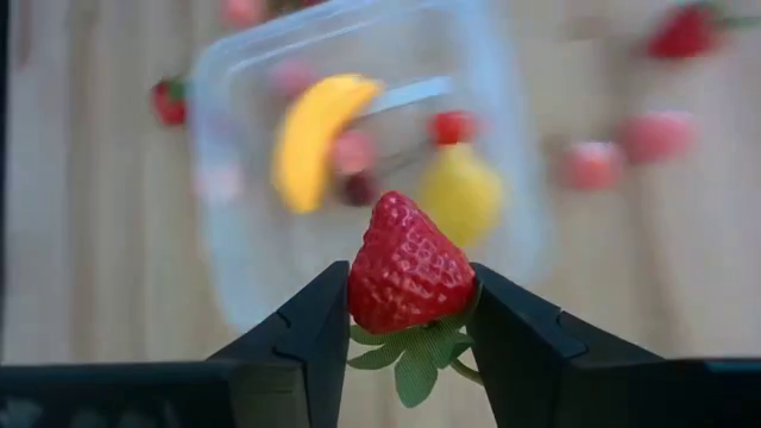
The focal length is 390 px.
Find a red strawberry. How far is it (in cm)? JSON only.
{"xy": [413, 275], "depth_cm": 8.8}
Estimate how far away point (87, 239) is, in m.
0.307
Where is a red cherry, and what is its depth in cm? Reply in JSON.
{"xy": [453, 124], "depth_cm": 23.5}
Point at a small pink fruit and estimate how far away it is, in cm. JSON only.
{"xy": [659, 132], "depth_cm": 21.6}
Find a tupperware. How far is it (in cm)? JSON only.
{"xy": [408, 42], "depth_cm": 26.6}
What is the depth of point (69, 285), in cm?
30.8
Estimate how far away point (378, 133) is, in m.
0.264
